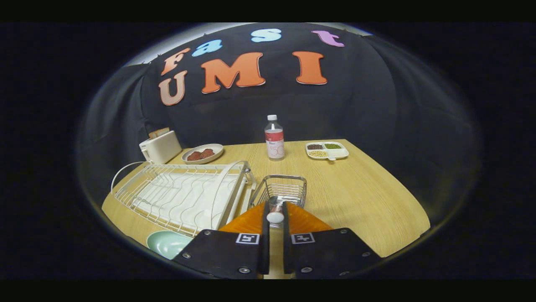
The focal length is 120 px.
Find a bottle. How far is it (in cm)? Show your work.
Position in the image: (274, 129)
Opposite edges: (272, 114), (276, 160)
Size in pixels = sqrt((276 - 272)^2 + (160 - 114)^2) = 46 px
True size ≈ 16.5 cm
Depth = focal length * true size / size in pixels = 120 * 16.5 / 46 = 43.0 cm
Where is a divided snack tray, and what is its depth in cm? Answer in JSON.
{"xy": [332, 154], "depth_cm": 40.9}
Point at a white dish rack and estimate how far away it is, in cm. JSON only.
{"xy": [183, 196], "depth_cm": 26.2}
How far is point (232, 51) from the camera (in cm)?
47.2
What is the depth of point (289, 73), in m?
0.519
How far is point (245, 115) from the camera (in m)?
0.605
